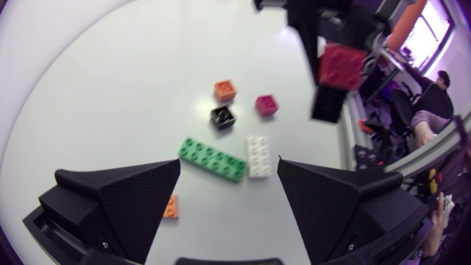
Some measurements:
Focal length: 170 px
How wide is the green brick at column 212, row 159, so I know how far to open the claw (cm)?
about 3.3 cm

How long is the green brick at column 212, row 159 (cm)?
about 10.1 cm

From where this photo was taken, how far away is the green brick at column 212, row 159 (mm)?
about 236 mm

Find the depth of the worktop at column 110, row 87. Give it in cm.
about 29.5 cm

